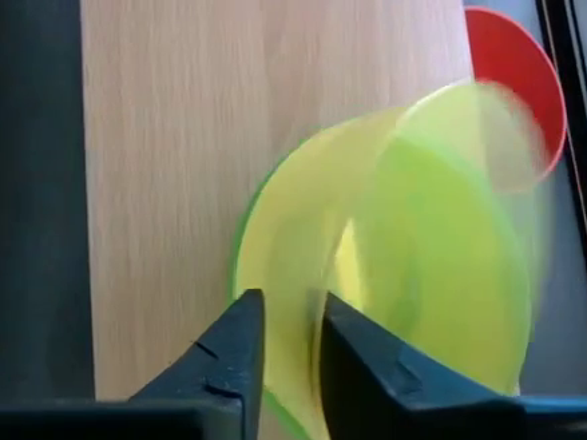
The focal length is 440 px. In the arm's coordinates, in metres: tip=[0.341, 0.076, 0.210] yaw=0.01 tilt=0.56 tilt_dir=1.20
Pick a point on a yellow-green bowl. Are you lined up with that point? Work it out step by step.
Yellow-green bowl: at (431, 254)
Spot straight below the gripper: (201, 314)
Gap right in the picture ≈ 0.050 m
Gap up in the picture ≈ 0.018 m
Picture right, in the arm's axes = (cos(yaw), sin(yaw)) = (cos(0.01), sin(0.01)) = (1.000, 0.010)
Picture up, in the arm's axes = (-sin(yaw), cos(yaw)) = (-0.010, 1.000)
Move = gap right · picture right + gap up · picture up = 0.050 · (1.000, 0.010) + 0.018 · (-0.010, 1.000) = (0.050, 0.018) m
Target = tip + move = (0.341, 0.076) + (0.050, 0.018) = (0.391, 0.094) m
Length of the move = √(0.050² + 0.018²) = 0.053 m
Lined up (within 0.02 m)? 0.053 ≥ 0.02, so no
